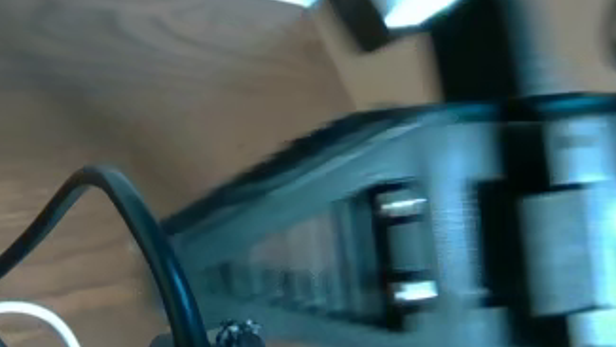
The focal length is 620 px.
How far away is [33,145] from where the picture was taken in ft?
1.506

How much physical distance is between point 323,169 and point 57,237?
359mm

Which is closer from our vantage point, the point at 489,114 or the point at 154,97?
the point at 489,114

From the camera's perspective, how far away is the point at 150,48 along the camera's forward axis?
636mm

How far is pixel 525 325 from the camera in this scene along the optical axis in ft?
0.492

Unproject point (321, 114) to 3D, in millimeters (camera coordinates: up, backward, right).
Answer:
(84, -883, 16)

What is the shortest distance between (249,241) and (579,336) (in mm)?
75

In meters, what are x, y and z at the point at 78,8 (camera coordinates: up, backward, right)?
(0.162, -0.570, -0.224)

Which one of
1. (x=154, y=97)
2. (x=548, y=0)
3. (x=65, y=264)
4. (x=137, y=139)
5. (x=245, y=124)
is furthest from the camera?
(x=548, y=0)

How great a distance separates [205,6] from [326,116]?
0.241 metres

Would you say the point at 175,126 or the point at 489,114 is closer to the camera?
the point at 489,114

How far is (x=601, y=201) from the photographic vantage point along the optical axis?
148 mm

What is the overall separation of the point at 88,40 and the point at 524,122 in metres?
0.500

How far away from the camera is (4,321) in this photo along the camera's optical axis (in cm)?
38.2

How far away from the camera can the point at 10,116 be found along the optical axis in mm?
453

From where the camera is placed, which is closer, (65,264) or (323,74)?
(65,264)

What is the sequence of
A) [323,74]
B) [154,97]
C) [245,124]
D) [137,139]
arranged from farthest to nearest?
1. [323,74]
2. [245,124]
3. [154,97]
4. [137,139]

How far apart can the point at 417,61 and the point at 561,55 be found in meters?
0.188

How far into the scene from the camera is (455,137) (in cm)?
14.5

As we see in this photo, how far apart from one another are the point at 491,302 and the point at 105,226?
393 millimetres

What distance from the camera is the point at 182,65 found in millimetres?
668

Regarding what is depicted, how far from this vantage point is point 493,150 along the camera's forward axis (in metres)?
0.147

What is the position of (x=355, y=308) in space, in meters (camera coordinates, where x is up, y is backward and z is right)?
(-0.031, -0.148, 0.010)
